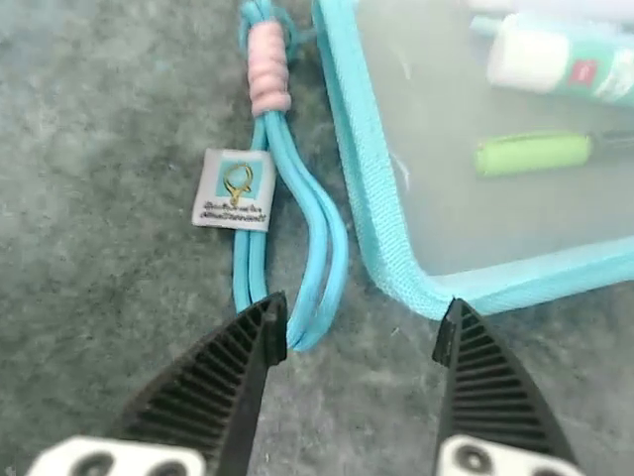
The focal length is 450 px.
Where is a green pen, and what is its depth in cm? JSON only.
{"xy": [538, 151], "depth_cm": 18.0}
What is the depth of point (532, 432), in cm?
8.3
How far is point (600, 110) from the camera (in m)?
0.183
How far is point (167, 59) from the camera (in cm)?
18.1
